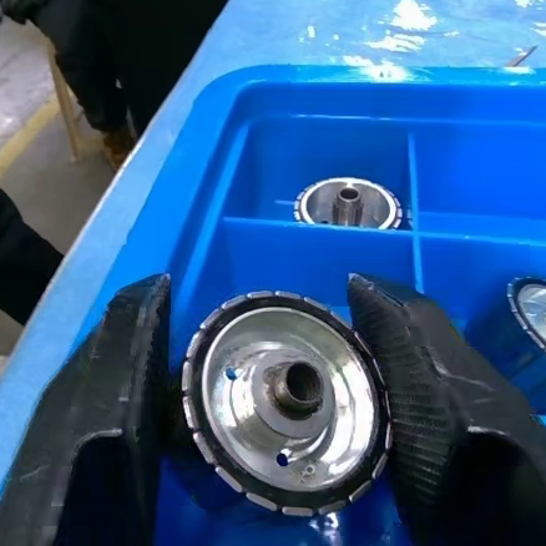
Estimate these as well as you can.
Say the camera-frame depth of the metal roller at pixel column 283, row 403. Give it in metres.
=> About 0.078 metres from the camera.
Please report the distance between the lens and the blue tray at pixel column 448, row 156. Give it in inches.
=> It's 6.5 inches away.
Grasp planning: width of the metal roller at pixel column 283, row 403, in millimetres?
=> Best guess: 33 millimetres.
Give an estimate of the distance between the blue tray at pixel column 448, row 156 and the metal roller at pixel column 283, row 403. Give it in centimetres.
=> Best guess: 12.4 centimetres.
